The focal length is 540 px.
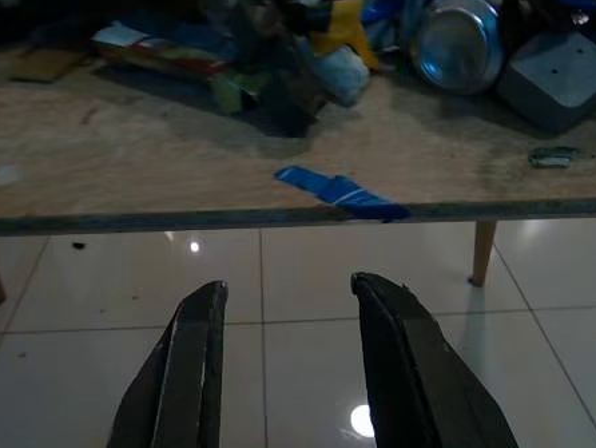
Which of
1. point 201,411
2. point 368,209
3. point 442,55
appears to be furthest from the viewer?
point 442,55

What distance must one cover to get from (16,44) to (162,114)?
234 mm

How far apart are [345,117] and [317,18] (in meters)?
0.07

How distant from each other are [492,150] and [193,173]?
16.3 cm

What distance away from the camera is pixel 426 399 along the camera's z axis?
74 millimetres

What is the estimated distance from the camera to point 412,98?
0.36m

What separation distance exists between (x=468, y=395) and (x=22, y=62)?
0.48m

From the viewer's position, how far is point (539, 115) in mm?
320

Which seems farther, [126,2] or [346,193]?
[126,2]

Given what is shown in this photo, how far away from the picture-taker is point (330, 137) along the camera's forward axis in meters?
0.32

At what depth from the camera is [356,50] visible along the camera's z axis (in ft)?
1.20

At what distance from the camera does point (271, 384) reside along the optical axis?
106.6 cm

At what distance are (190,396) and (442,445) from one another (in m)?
0.03

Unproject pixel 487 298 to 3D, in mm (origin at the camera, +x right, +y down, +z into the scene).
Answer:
(413, 163, 1235)

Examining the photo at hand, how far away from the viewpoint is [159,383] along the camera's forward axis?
3.00 inches

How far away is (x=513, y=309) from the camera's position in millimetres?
1210

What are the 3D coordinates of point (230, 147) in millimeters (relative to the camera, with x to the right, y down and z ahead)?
(-40, -45, 320)

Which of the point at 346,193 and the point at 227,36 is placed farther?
the point at 227,36

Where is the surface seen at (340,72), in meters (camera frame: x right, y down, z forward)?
(0.027, -0.097, 0.351)

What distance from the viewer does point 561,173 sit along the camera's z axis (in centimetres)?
28.5

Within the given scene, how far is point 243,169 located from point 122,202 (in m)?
0.07

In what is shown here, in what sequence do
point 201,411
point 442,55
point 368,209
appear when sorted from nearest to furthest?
point 201,411
point 368,209
point 442,55

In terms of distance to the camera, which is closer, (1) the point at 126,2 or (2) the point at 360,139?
(2) the point at 360,139
